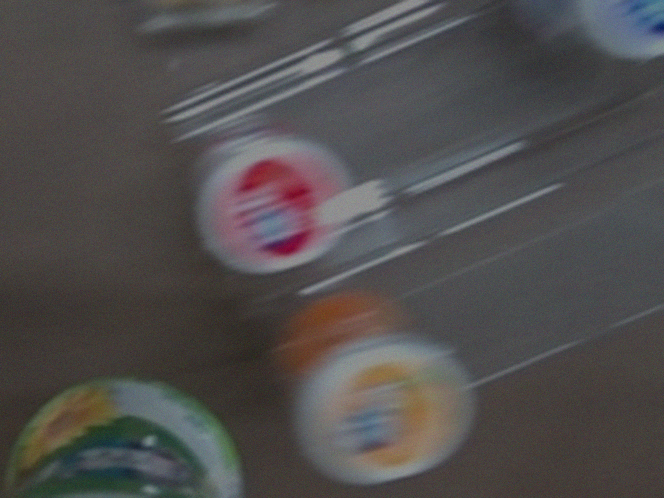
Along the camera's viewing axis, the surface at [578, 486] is 0.666 m out.
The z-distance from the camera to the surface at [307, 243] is 0.421 m.
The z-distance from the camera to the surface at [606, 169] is 0.621 m.
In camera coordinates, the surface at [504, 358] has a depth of 0.636 m.
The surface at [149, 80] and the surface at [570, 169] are 0.256 m apart.
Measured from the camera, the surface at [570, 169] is 0.616 m away.
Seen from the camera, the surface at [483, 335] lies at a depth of 0.629 m.
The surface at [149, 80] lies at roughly 0.558 m from the camera.
